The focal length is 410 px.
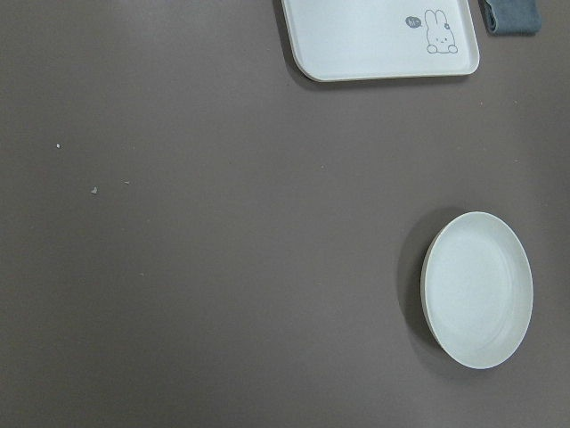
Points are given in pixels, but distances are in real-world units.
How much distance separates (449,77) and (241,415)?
51.0 cm

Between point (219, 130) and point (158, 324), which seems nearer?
point (158, 324)

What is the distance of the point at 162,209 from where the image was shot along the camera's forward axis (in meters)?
0.395

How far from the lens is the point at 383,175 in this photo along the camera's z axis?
515 mm

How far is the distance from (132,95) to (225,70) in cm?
10.1

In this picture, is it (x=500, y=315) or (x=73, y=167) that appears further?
(x=500, y=315)

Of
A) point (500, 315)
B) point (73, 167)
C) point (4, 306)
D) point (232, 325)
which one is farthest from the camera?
point (500, 315)

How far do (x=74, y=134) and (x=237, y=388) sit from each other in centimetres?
28.3

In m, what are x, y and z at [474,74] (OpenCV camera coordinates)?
(0.277, -0.208, 0.607)

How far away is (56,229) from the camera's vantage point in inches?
13.99

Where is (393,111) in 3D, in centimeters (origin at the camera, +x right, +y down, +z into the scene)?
(13.9, -13.6, 53.3)

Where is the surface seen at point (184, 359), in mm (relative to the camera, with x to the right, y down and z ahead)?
(-95, 135, 390)

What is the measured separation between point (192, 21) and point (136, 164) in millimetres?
163

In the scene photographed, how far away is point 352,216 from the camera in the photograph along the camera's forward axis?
0.489 m

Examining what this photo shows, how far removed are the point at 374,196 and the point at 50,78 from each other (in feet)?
1.181

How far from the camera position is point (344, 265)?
477 mm

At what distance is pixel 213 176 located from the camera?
1.380 feet

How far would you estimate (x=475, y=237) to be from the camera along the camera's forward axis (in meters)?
0.563

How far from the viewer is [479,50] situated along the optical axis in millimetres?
618

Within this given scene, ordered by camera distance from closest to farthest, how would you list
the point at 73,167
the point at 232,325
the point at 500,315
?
the point at 73,167, the point at 232,325, the point at 500,315

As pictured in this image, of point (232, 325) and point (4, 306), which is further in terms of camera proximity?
point (232, 325)

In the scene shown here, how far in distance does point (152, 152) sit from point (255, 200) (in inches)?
4.42

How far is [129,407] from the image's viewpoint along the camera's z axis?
366 millimetres
